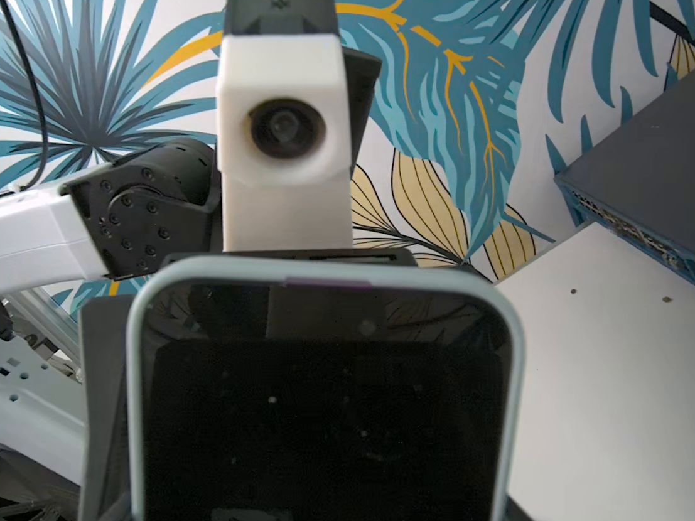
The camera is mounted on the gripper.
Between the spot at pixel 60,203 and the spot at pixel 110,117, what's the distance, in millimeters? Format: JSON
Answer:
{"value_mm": 419}
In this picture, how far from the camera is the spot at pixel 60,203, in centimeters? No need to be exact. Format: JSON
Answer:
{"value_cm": 20}
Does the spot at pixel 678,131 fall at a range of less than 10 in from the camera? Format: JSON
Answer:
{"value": false}
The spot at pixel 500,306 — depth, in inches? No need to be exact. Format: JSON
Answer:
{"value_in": 3}
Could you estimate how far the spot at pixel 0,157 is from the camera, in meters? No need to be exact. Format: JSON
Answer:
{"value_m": 0.56}
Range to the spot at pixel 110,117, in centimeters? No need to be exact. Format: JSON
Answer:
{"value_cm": 54}
